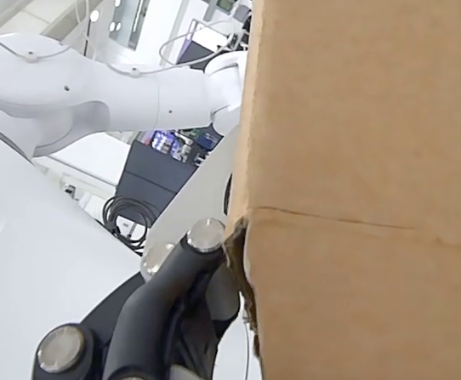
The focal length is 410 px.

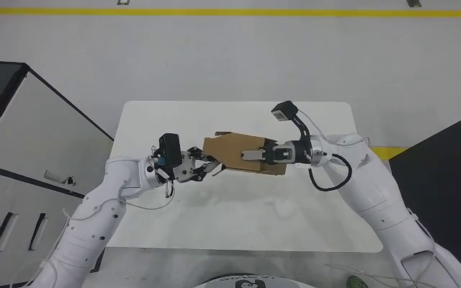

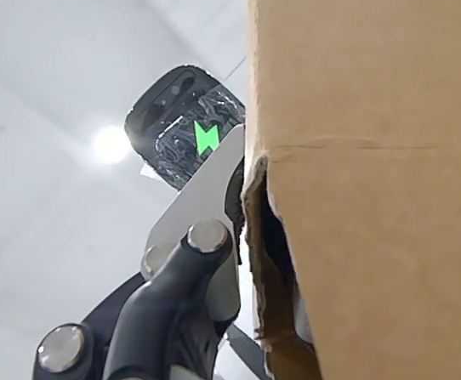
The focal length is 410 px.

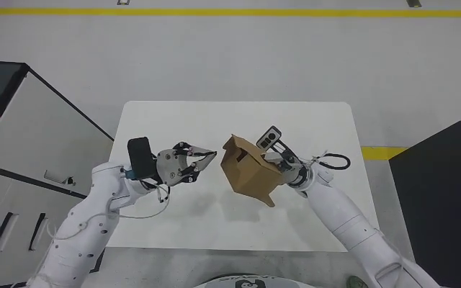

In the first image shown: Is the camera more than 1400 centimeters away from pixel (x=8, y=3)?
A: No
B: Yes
A: No
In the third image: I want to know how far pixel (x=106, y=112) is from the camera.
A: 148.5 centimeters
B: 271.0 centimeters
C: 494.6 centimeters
C: 494.6 centimeters
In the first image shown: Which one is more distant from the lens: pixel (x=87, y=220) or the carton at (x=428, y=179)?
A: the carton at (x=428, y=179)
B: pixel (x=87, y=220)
B: pixel (x=87, y=220)
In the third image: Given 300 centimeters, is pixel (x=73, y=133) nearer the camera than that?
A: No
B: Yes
A: No
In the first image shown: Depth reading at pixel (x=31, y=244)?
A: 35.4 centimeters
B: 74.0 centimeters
A: 35.4 centimeters
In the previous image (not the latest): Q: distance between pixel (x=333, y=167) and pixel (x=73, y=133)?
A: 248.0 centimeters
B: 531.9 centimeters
B: 531.9 centimeters
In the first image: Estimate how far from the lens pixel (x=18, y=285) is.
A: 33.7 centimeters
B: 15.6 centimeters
A: 33.7 centimeters
